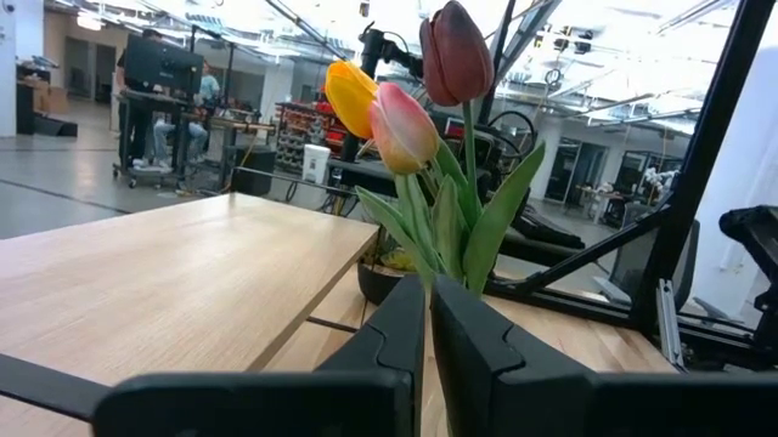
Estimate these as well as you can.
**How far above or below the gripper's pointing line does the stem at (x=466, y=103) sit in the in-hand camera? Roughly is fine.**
Up by 4 centimeters.

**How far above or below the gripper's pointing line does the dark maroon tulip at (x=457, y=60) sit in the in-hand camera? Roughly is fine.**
Up by 6 centimeters.

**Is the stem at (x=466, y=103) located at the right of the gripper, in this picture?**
Yes.

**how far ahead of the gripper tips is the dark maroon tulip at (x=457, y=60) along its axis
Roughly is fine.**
10 centimeters.

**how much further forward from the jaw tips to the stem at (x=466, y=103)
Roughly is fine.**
10 centimeters.

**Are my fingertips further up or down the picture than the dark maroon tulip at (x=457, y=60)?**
Down.

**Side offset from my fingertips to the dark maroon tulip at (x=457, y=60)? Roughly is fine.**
Right by 2 centimeters.

